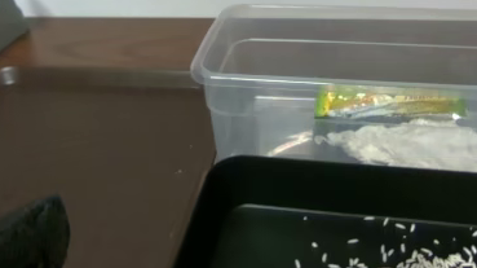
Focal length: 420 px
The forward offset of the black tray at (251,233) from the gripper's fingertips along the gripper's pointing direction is 5.8 in.
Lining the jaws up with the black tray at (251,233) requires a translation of 0.5 in left and 5.8 in down.
